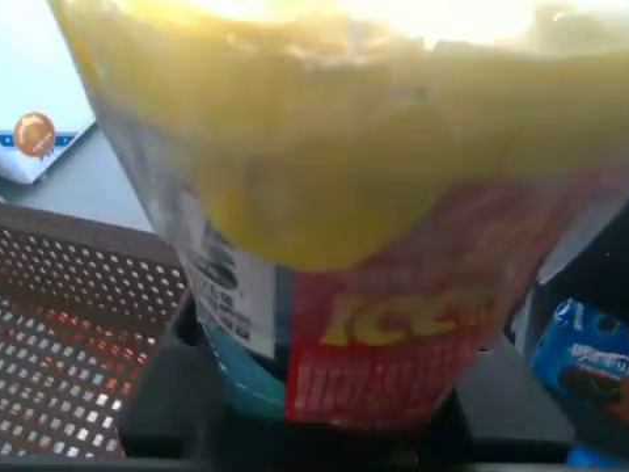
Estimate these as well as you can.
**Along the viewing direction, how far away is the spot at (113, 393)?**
269 mm

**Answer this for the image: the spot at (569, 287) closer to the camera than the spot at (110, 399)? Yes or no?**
No

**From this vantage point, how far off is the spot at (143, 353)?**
286 mm

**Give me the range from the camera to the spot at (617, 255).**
534 mm

